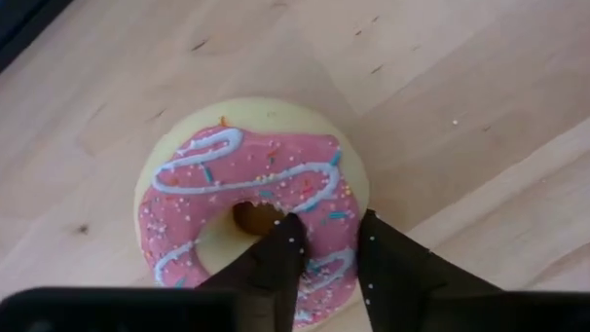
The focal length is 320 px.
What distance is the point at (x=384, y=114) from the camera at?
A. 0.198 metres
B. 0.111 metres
B.
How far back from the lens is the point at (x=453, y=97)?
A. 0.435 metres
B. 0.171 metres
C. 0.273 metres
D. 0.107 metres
D.
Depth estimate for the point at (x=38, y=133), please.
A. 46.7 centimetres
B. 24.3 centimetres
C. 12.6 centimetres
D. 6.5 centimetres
C.
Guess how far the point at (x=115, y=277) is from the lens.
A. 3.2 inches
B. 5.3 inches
B.
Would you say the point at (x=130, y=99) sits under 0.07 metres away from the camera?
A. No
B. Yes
A.
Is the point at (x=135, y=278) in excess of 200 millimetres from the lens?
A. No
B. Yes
A.
